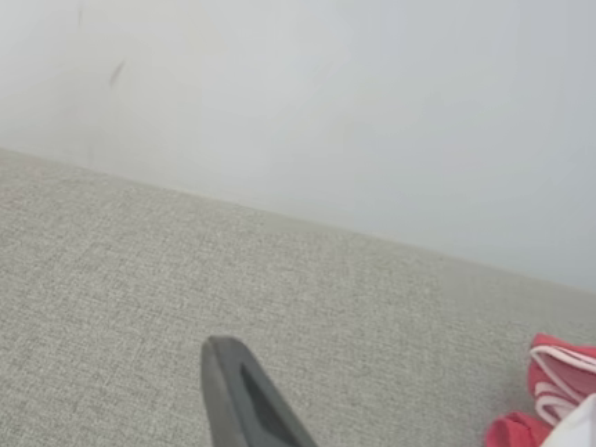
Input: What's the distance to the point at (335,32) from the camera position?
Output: about 0.471m
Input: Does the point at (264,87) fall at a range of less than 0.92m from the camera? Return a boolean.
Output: true
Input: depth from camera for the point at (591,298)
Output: about 0.362m
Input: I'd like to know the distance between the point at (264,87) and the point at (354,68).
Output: about 0.058m
